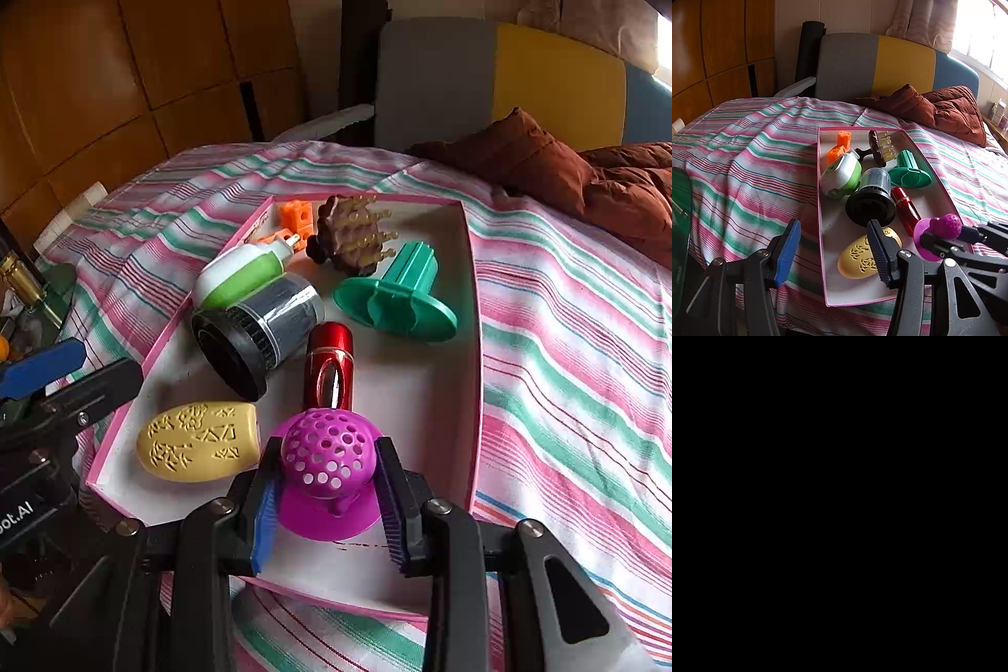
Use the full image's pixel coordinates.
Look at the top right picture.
How far from the camera would you say the spot at (850, 81) is?
1) 21.6 inches
2) 36.0 inches
2
How far is the spot at (850, 81) located from the tray at (820, 233)?
1) 20.5 inches
2) 74.0 inches
3) 39.0 inches
3
For my depth test, please say which of the spot at (901, 128) and the tray at (820, 233) is the farther object.
1) the tray at (820, 233)
2) the spot at (901, 128)
2
Is it the brown brush at (880, 151) or the red cylinder at (905, 207) that's closer to the camera?
1) the brown brush
2) the red cylinder
2
In this picture, how far from the camera is the green stand at (909, 172)?
1) 4.2 inches
2) 8.8 inches
2
